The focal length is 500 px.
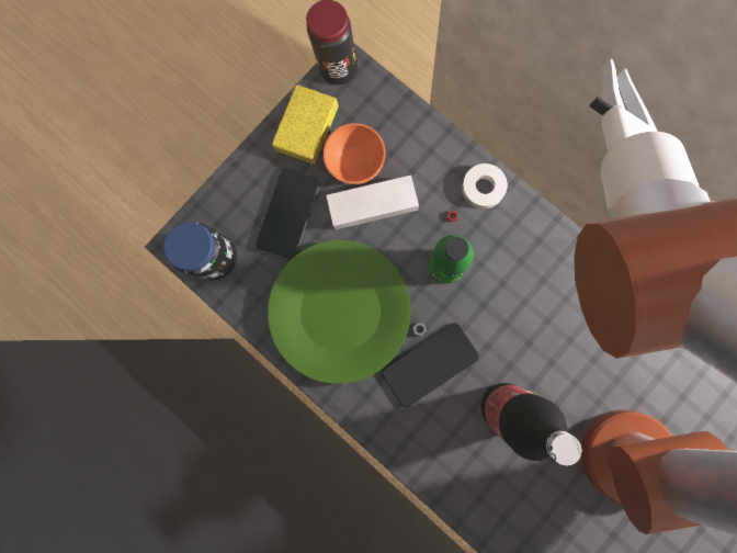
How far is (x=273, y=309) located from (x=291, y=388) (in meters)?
0.968

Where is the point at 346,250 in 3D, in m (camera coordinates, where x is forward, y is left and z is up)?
(0.814, 0.037, 0.042)

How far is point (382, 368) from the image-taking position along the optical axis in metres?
0.782

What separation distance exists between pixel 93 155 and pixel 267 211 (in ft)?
4.448

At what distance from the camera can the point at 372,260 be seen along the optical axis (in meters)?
0.810

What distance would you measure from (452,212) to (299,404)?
1048mm

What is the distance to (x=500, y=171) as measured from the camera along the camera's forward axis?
0.809m

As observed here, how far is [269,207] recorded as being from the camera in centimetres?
84.0

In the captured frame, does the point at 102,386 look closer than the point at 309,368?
No

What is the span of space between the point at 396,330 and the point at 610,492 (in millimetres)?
396

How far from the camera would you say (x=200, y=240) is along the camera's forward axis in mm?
738

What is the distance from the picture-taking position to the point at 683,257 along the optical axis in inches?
12.82

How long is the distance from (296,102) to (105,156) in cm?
133.0

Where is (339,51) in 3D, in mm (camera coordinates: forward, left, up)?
(764, 44, 343)

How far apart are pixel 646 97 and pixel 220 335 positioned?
4.697ft

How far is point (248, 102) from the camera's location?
184.7cm

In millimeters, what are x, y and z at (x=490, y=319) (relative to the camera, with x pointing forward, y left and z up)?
(801, -198, -70)

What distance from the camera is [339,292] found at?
2.687ft

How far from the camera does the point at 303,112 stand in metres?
0.829
